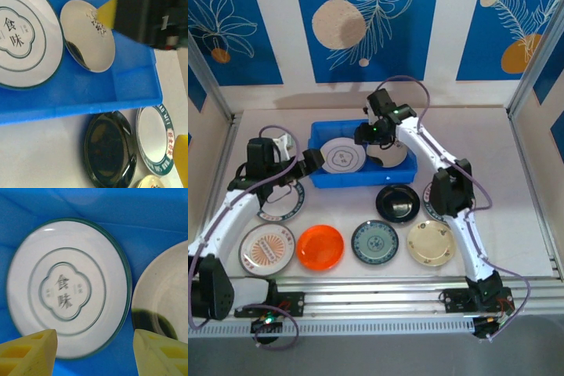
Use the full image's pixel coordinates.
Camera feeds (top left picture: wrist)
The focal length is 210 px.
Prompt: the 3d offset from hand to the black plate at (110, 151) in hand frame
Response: 8.0 centimetres right, 23.1 centimetres down and 21.0 centimetres forward.

